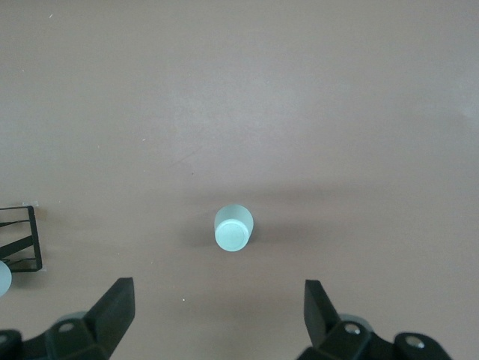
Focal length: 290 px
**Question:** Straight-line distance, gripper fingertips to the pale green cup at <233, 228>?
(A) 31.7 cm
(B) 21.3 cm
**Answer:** (A)

